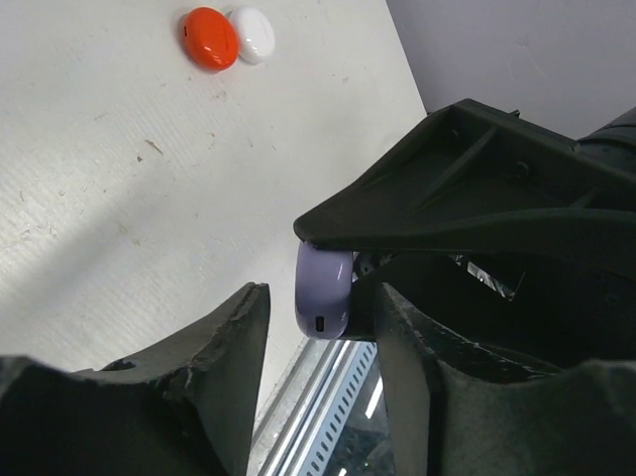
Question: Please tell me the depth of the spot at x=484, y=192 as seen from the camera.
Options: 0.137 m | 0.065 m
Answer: 0.137 m

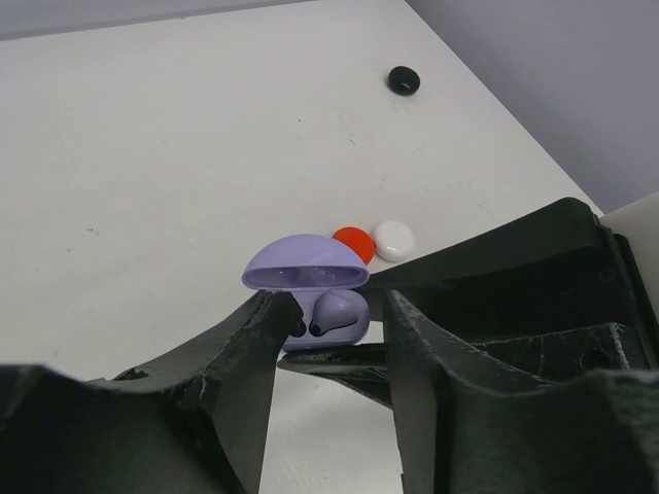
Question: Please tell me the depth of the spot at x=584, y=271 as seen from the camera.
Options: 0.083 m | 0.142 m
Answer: 0.142 m

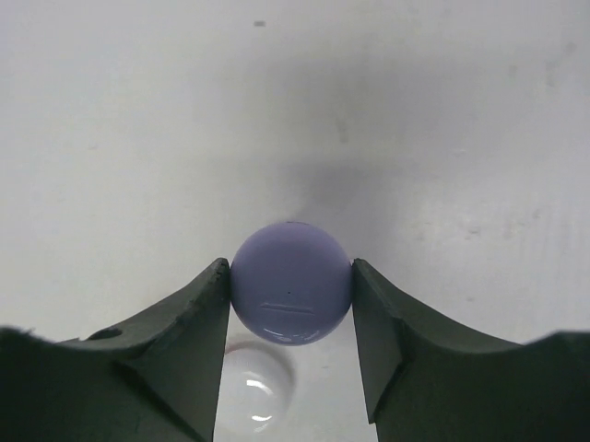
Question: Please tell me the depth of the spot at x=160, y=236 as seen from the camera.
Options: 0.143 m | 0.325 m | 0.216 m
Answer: 0.216 m

